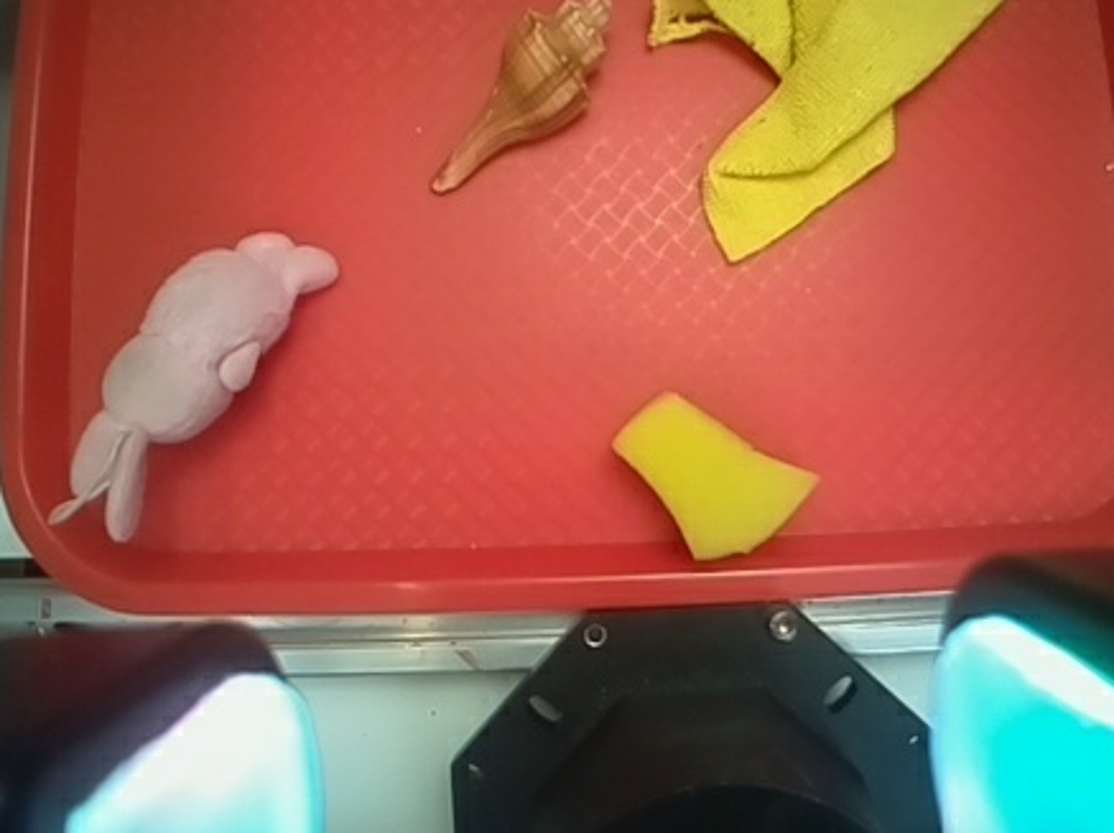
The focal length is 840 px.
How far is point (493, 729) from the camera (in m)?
0.267
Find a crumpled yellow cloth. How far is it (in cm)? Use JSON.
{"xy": [839, 52], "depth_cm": 30.3}
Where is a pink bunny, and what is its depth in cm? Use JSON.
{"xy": [197, 357], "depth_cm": 26.0}
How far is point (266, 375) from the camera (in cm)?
29.4
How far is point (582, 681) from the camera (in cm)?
26.9
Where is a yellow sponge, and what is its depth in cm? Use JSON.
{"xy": [712, 472], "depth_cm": 26.9}
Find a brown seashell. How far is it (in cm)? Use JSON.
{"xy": [534, 87], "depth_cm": 29.1}
